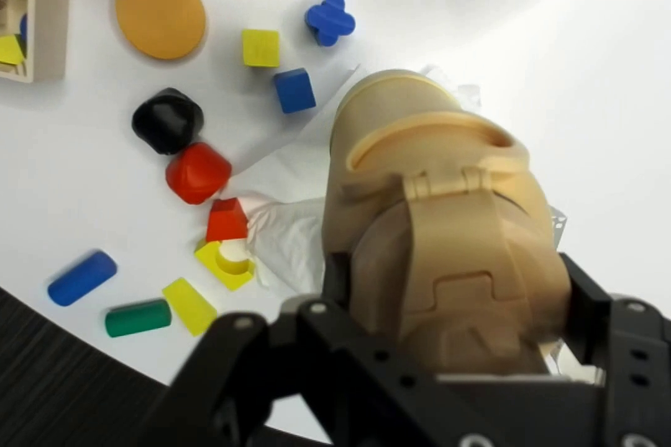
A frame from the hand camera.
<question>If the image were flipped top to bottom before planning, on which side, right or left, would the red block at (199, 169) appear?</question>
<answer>left</answer>
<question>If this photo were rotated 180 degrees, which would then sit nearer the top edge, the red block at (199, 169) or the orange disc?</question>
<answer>the red block</answer>
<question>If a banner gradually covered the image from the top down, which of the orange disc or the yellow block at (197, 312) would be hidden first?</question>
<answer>the orange disc</answer>
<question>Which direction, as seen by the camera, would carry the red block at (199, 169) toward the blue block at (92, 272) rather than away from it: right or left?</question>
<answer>left</answer>
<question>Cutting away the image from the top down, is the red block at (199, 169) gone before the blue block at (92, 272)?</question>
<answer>yes</answer>
